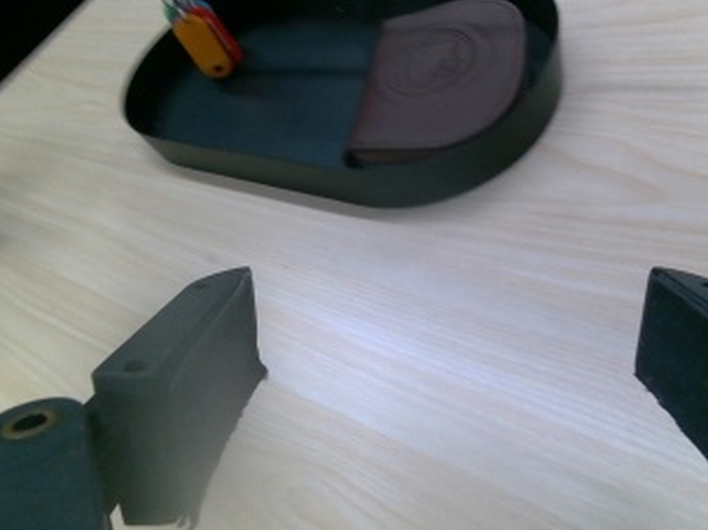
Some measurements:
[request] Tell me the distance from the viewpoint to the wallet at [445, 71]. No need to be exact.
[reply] It's roughly 25cm from the lens.
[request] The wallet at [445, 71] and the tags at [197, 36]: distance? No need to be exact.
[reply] approx 19cm
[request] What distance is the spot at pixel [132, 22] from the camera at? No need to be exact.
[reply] It's about 50cm away.
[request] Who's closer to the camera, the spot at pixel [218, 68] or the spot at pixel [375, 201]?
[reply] The spot at pixel [375, 201] is nearer.
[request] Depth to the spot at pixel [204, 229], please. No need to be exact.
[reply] About 30cm.
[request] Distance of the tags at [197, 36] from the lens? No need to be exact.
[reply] I'd estimate 34cm.
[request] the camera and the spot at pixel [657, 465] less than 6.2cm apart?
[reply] No
